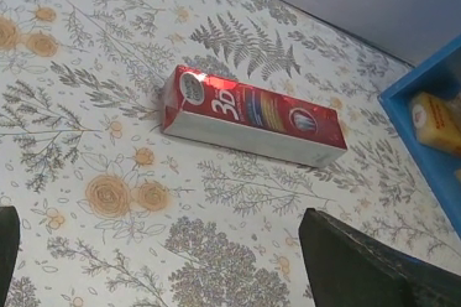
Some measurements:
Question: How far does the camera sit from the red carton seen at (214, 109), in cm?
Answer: It's 45.9 cm away.

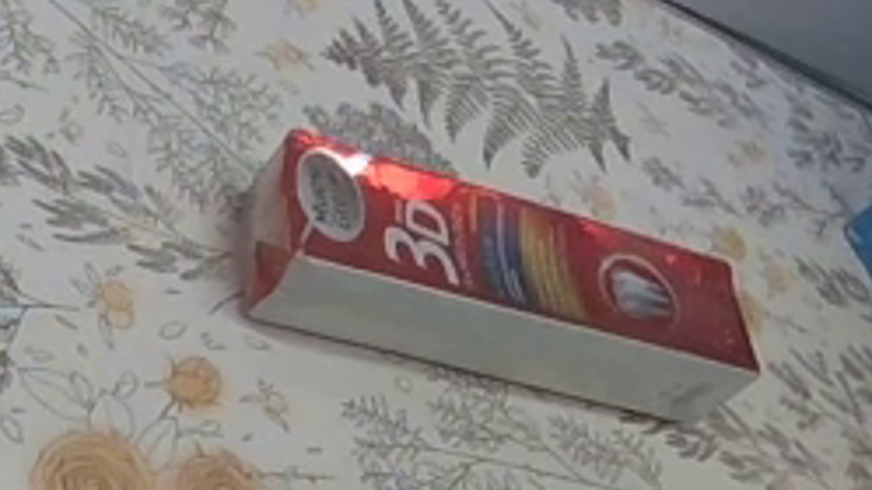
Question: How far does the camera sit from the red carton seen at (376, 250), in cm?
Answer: It's 46.6 cm away.

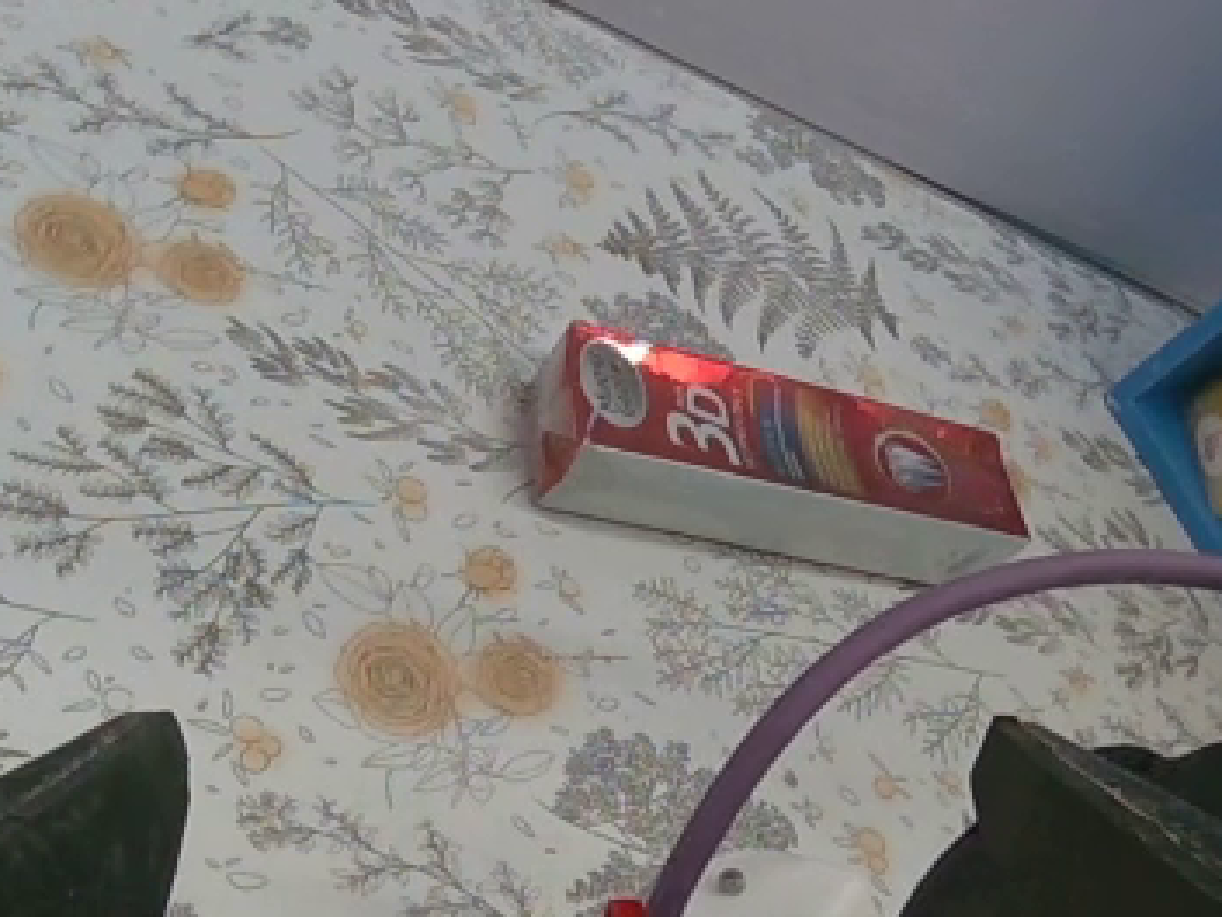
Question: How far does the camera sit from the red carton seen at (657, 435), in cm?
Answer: It's 47.7 cm away.

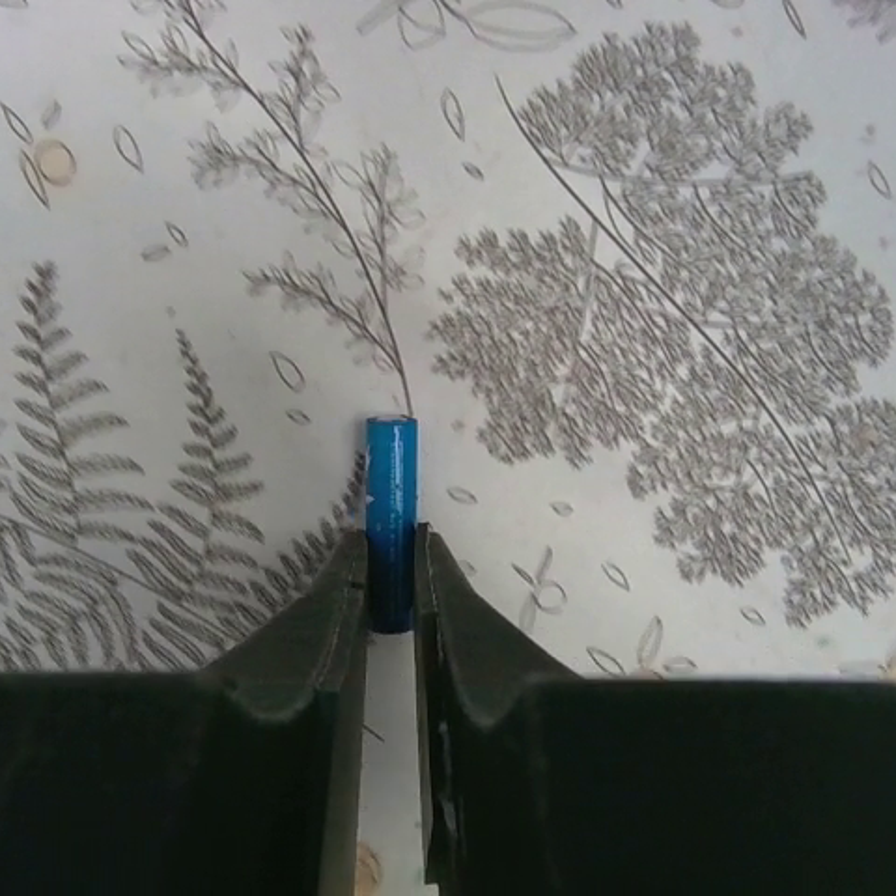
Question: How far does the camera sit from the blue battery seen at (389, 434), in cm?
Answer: It's 14.3 cm away.

